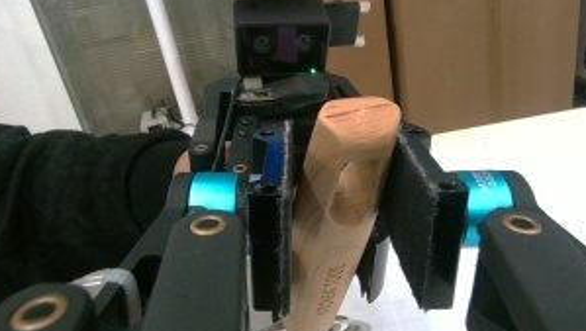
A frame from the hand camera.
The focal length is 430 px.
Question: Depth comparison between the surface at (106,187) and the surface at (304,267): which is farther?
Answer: the surface at (106,187)

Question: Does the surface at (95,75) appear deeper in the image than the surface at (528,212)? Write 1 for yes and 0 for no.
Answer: 1

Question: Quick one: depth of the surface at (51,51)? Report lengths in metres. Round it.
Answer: Approximately 2.2m.

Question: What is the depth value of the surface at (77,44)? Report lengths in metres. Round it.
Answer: 2.3m, roughly.

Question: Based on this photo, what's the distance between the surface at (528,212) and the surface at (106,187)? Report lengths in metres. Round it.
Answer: I'd say 0.3m.

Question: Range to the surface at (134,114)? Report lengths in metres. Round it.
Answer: Approximately 2.5m.

